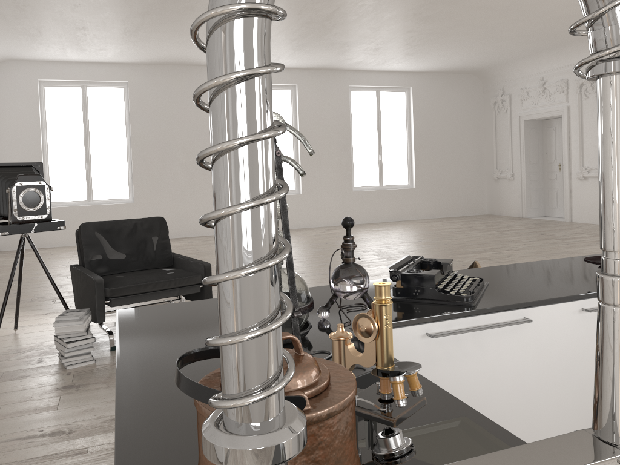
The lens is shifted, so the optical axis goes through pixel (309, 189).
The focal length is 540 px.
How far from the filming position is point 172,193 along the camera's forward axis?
11.9 m

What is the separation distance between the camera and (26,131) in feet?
35.6

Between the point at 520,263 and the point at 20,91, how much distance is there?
1104 cm

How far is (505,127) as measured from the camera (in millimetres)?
13870

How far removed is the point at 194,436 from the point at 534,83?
44.2 ft

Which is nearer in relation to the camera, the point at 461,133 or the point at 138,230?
the point at 138,230

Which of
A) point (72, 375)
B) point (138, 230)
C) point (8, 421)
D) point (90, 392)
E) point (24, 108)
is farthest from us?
point (24, 108)

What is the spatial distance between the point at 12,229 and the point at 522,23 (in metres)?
8.66

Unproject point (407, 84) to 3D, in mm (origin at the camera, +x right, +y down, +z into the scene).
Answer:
(2503, -2711, 13788)

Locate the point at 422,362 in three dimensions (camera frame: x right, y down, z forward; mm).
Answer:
(339, 521, 1615)

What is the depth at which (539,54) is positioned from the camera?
12.1 metres

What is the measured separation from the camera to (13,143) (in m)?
10.8

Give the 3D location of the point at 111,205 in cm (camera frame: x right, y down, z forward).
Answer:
(-423, 34, 1142)

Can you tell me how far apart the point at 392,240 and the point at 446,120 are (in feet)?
17.6

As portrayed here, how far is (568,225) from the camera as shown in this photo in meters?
11.3

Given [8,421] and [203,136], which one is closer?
[8,421]

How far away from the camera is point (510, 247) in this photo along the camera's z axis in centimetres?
866

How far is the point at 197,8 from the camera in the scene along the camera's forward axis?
7.88m

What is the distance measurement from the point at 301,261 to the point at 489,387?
6.44 metres

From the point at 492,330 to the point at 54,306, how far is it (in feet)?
17.5

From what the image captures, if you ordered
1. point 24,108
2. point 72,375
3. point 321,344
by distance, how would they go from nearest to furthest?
point 321,344 < point 72,375 < point 24,108

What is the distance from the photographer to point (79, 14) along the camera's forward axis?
7.95 m

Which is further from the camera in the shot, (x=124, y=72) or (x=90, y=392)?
(x=124, y=72)
